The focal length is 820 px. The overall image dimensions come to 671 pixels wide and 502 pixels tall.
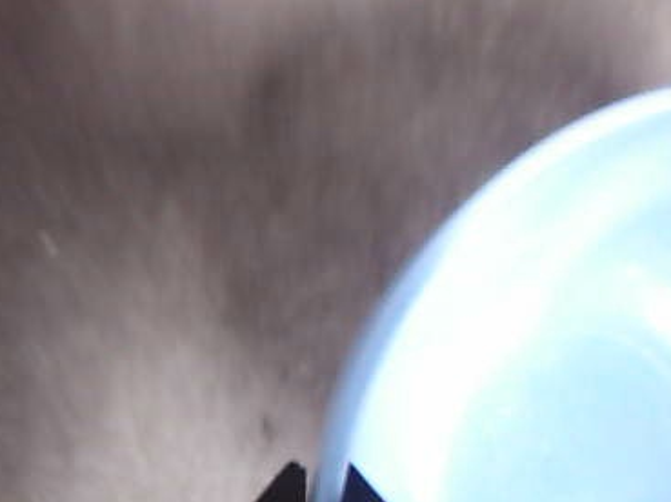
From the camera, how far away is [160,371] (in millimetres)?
177

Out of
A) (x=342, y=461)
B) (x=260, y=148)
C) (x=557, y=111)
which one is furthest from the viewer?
(x=557, y=111)

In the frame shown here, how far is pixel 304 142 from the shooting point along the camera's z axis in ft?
0.628

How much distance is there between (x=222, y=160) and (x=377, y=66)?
0.045 metres

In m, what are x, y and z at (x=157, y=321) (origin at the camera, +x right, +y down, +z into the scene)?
(-0.038, 0.015, 0.177)

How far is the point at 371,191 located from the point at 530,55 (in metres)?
0.059

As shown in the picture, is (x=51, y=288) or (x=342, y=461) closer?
(x=342, y=461)

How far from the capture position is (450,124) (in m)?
0.208

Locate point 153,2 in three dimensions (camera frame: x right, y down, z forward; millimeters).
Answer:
(-38, -52, 176)

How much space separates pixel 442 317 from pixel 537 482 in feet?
0.139

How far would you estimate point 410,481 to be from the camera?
0.492 ft

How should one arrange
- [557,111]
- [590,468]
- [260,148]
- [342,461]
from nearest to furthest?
[342,461] → [590,468] → [260,148] → [557,111]

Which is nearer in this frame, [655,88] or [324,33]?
[324,33]

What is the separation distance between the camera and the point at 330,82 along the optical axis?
194 mm

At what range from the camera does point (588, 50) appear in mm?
227

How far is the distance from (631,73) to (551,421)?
0.116m

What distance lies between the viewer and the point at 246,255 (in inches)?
7.29

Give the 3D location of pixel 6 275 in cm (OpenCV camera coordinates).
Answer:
(-6.5, 0.5, 16.3)

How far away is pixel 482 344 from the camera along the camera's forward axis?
15.6 centimetres

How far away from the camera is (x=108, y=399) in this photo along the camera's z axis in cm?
17.2

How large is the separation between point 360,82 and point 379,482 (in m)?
0.097

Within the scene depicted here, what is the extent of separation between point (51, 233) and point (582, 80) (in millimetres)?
144

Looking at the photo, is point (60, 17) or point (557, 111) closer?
point (60, 17)
